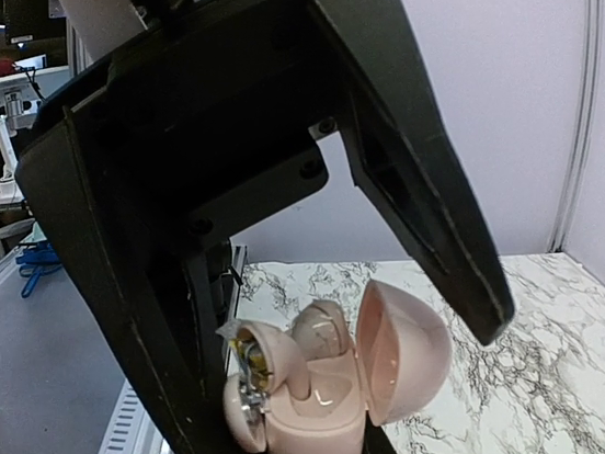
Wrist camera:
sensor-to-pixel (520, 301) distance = 560 millimeters
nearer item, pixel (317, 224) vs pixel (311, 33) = pixel (311, 33)
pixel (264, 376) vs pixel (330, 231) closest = pixel (264, 376)
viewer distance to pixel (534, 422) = 334 millimeters
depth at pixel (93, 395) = 378 millimeters
